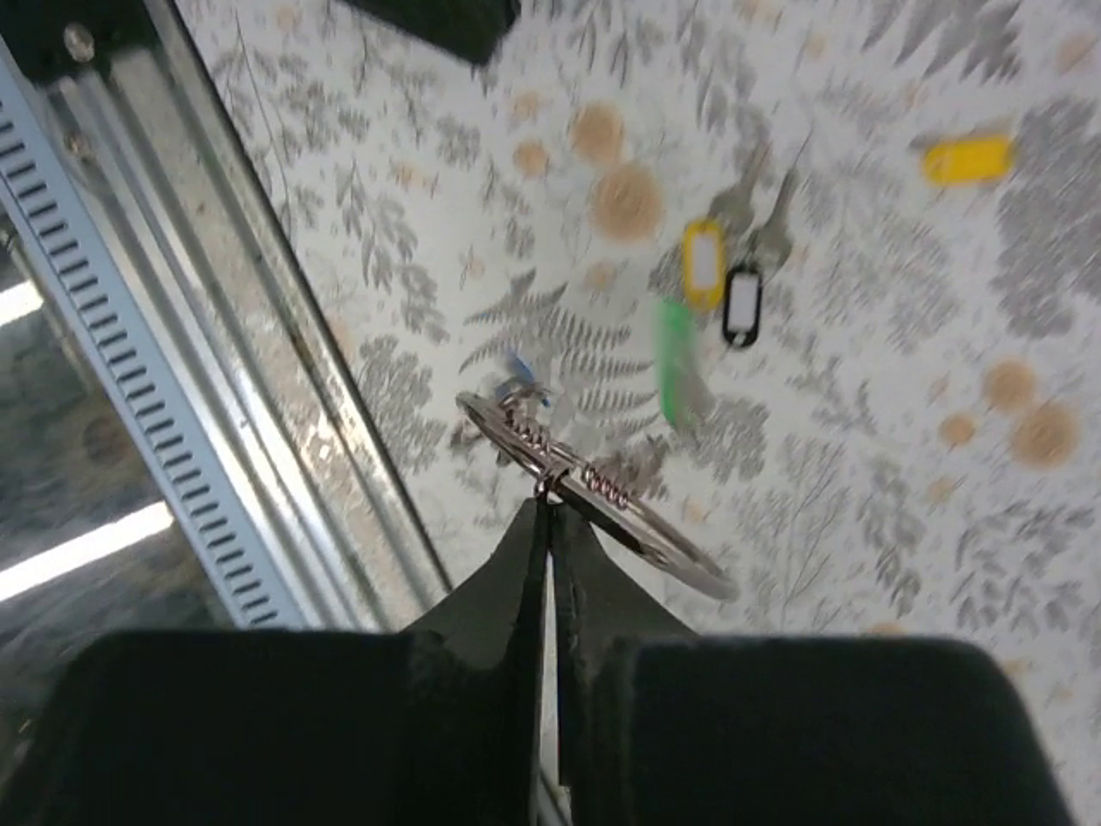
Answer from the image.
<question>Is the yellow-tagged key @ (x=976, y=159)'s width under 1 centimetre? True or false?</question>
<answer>false</answer>
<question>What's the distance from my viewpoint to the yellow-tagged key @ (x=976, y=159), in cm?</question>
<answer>36.4 centimetres</answer>
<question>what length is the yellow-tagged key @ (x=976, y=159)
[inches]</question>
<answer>1.9 inches</answer>
